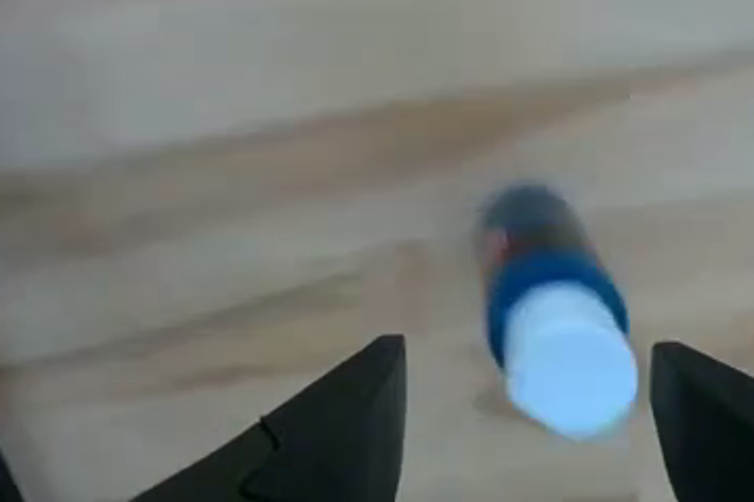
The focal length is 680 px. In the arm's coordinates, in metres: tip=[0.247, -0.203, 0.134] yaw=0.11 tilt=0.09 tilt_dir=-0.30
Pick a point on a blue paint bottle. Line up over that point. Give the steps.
Blue paint bottle: pixel (557, 322)
Going straight down, the gripper lands at: (469, 163)
Error right in the image ≈ 0.011 m
Error up in the image ≈ -0.008 m
Image right, in the arm's axes = (cos(yaw), sin(yaw)) = (cos(0.11), sin(0.11)) = (0.994, 0.110)
Image up, in the arm's axes = (-sin(yaw), cos(yaw)) = (-0.110, 0.994)
Move = error right · image right + error up · image up = 0.011 · (0.994, 0.110) + (-0.008) · (-0.110, 0.994) = (0.012, -0.007) m
Goal = tip + move = (0.247, -0.203) + (0.012, -0.007) = (0.259, -0.210) m
Length of the move = √(0.012² + (-0.007)²) = 0.014 m
Lined up before the move (within 0.02 m)? 0.014 < 0.02, so yes
